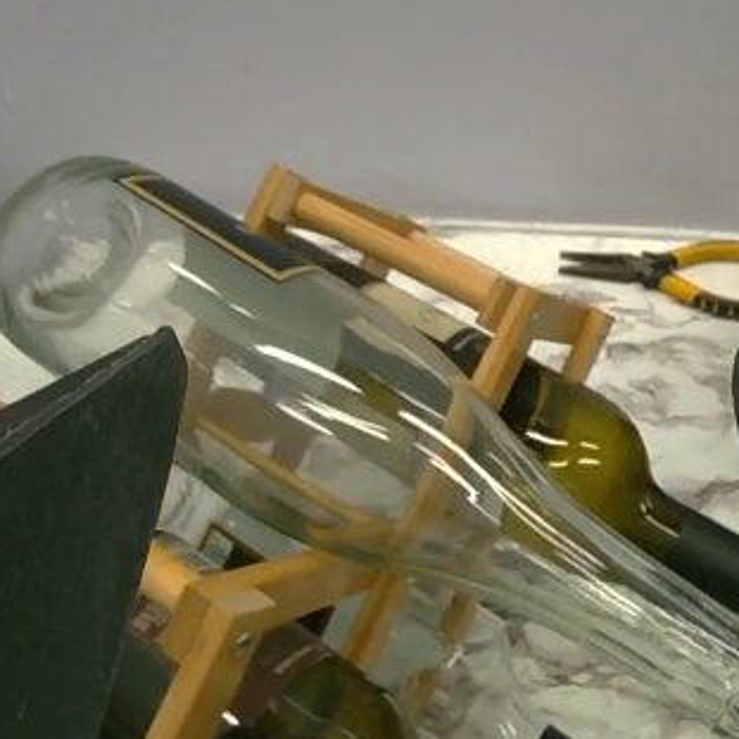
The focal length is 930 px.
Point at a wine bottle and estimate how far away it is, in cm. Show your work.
Location: (298, 431)
Endpoints: (341, 554), (462, 377)
Size in pixels = sqrt((462 - 341)**2 + (554 - 377)**2) = 214 px
Real size ~ 6.5 cm
Depth = focal length * real size / size in pixels = 930 * 6.5 / 214 = 28.2 cm
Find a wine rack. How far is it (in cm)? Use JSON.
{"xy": [219, 609], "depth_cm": 24.2}
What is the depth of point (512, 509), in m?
0.279
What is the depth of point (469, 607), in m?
0.428
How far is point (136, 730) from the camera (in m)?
0.267
